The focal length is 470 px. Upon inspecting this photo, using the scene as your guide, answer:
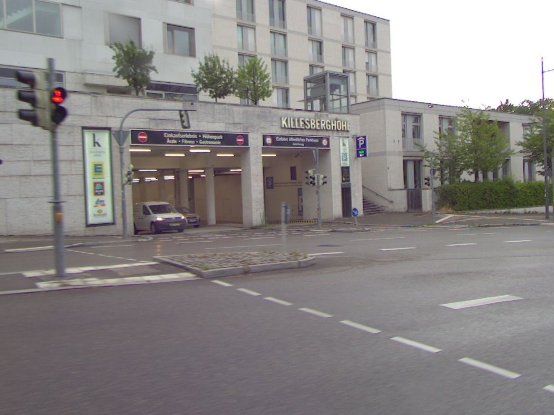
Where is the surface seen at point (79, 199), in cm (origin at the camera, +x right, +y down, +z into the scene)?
(-936, -38, 2193)

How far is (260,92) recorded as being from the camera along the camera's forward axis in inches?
1499

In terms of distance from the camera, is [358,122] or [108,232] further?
[358,122]

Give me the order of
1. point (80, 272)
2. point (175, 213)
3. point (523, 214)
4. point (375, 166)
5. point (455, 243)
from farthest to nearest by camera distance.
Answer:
point (375, 166)
point (523, 214)
point (175, 213)
point (455, 243)
point (80, 272)

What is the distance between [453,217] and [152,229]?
18.6 m

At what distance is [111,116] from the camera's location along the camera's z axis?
2289cm

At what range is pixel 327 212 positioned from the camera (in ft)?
109

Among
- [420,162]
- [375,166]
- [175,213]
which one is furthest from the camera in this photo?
[420,162]

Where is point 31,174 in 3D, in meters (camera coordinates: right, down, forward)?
(-11.00, -1.42, 20.56)

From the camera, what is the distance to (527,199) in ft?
124

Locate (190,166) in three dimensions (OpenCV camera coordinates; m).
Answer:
(-6.22, -2.82, 33.38)

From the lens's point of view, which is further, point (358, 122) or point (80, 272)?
point (358, 122)

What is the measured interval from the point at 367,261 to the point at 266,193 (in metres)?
31.0

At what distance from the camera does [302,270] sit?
28.7 feet

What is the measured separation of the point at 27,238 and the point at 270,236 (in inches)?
369

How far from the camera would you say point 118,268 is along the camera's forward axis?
8.43 metres

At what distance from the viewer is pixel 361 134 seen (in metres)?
33.6

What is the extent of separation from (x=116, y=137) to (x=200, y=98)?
12.5 metres

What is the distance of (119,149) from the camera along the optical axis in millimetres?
19939

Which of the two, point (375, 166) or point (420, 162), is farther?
point (420, 162)

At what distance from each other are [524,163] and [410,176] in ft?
68.6

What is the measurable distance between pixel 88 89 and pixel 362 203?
21422mm

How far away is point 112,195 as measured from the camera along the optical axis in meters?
23.0
